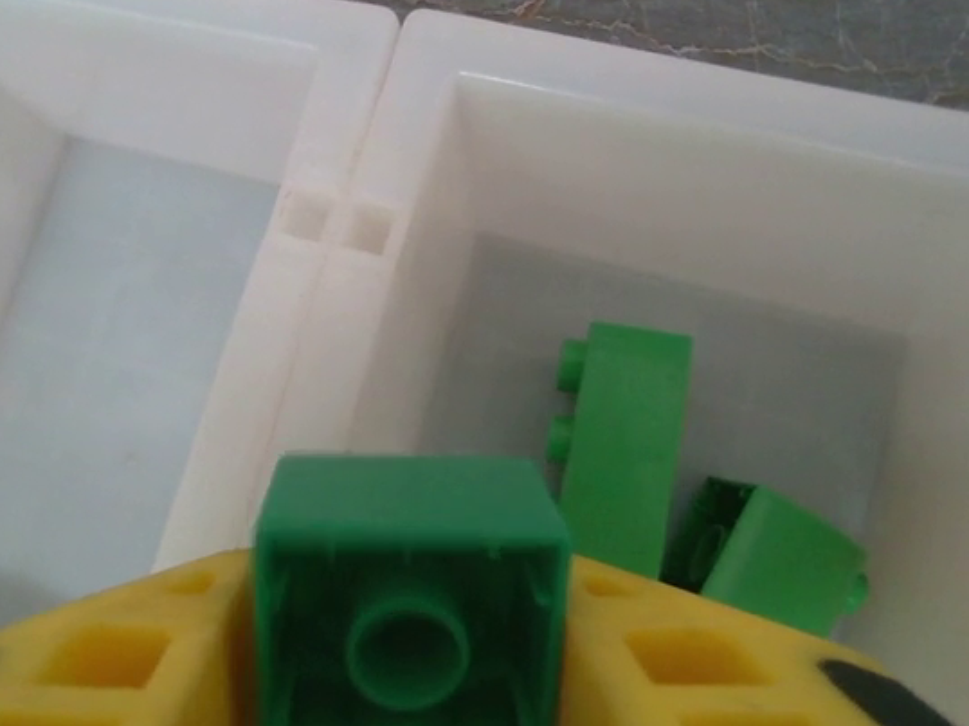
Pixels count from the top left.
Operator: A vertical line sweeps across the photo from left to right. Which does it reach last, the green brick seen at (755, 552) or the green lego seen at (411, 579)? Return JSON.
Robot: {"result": "the green brick"}
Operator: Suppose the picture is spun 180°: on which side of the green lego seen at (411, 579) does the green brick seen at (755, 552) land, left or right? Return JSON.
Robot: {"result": "left"}
